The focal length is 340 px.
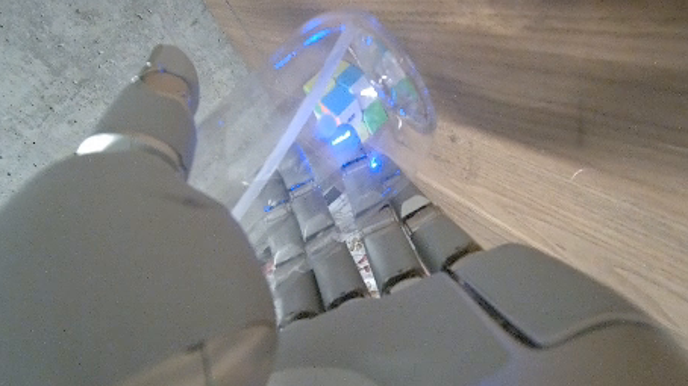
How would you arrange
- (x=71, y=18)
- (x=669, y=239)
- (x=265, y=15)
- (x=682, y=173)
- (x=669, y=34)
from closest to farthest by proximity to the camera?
(x=669, y=34), (x=682, y=173), (x=669, y=239), (x=265, y=15), (x=71, y=18)

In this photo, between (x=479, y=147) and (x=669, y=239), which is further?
(x=479, y=147)

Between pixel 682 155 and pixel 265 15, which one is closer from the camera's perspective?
pixel 682 155

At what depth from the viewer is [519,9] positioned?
0.453ft

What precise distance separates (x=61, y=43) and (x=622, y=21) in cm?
82.1

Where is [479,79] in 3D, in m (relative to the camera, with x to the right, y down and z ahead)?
(0.071, -0.054, 0.182)

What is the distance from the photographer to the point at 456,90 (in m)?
0.20

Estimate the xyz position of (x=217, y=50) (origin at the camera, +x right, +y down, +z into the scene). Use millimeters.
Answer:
(-282, -288, 775)

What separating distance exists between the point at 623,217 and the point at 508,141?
6.4 cm

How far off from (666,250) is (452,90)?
12.6 cm

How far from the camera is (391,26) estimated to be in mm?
216

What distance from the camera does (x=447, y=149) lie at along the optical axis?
0.26m

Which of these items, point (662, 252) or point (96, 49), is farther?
point (96, 49)

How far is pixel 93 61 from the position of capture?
2.184ft

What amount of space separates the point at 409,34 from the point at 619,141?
0.12 metres

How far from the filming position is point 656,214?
0.475 ft

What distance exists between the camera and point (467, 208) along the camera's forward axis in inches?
11.82

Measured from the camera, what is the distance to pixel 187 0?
711mm

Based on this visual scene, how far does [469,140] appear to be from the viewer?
22.8cm

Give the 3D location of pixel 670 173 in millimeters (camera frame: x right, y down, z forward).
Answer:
(122, -6, 129)

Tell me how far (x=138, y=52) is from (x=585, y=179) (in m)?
0.79

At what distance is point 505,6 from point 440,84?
72mm

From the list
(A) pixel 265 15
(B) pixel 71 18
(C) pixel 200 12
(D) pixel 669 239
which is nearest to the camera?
(D) pixel 669 239
